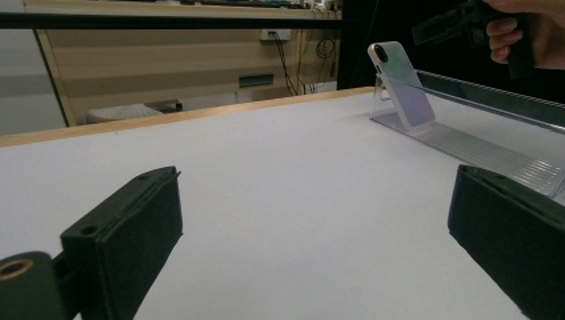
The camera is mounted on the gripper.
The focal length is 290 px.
Taking 10cm as the threshold, is the spot at pixel (411, 223) beyond it from the camera? Write 1 for yes and 0 for no.
1

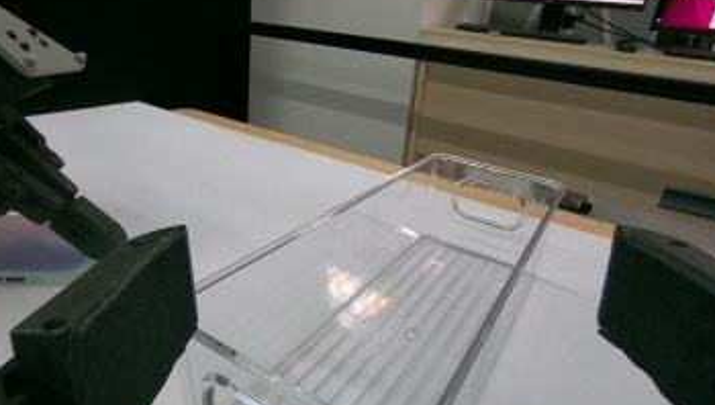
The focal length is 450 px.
Taking 90cm as the threshold, is the spot at pixel (626, 148) beyond it from the camera? Write 1 for yes and 0 for no.
1

